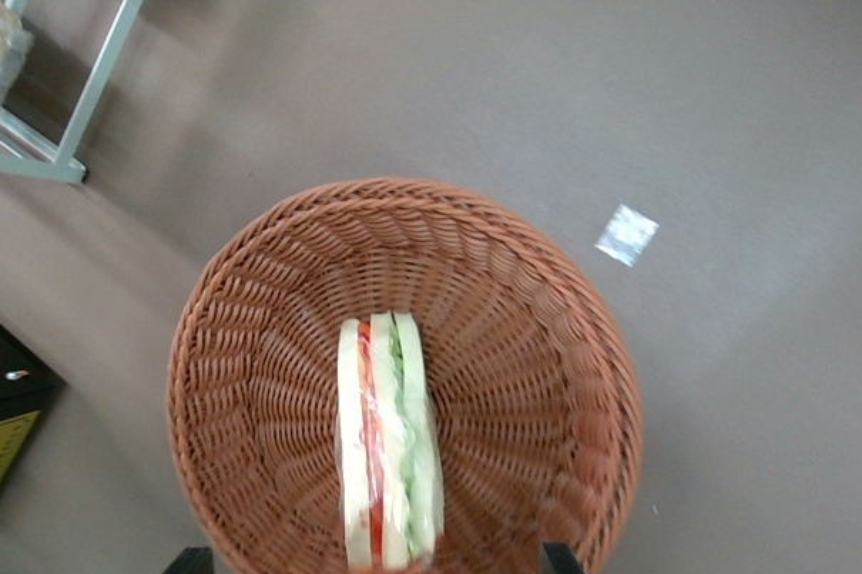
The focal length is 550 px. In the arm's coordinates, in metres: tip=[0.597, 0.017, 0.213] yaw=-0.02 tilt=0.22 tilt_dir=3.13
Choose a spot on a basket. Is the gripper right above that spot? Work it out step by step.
Basket: at (529, 369)
Going straight down, the gripper lands at: (462, 379)
Error right in the picture ~ 0.042 m
Error up in the picture ~ 0.008 m
Picture right, in the arm's axes = (cos(yaw), sin(yaw)) = (cos(-0.02), sin(-0.02)) = (1.000, -0.020)
Picture up, in the arm's axes = (-sin(yaw), cos(yaw)) = (0.020, 1.000)
Move = error right * picture right + error up * picture up = 0.042 * (1.000, -0.020) + 0.008 * (0.020, 1.000) = (0.042, 0.007) m
New position = tip + move = (0.597, 0.017) + (0.042, 0.007) = (0.639, 0.024) m
Distance to move = sqrt(0.042**2 + 0.007**2) = 0.043 m
Lined up (within 0.02 m)? 0.043 >= 0.02, so no
